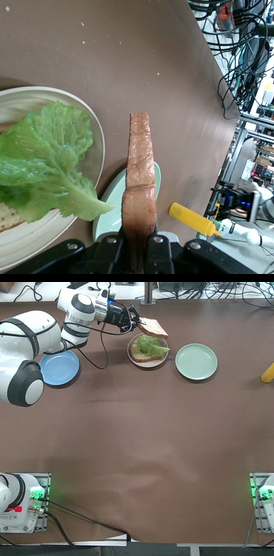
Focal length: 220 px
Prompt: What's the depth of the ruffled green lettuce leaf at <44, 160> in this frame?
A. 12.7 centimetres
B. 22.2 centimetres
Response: B. 22.2 centimetres

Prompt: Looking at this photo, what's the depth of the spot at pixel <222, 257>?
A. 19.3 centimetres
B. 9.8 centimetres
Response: B. 9.8 centimetres

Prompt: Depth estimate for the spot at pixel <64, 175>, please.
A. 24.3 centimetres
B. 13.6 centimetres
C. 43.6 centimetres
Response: A. 24.3 centimetres

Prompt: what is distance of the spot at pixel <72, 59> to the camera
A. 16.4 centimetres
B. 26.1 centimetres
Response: B. 26.1 centimetres

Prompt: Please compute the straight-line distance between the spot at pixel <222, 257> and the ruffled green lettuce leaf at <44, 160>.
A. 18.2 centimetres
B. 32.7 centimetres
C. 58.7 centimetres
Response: A. 18.2 centimetres

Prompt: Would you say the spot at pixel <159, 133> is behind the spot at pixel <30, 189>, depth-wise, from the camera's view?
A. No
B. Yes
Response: B. Yes

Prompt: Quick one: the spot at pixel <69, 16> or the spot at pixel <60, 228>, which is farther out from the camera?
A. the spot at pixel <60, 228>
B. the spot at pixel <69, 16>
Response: A. the spot at pixel <60, 228>

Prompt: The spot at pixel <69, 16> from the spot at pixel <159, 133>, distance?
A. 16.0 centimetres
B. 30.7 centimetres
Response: B. 30.7 centimetres

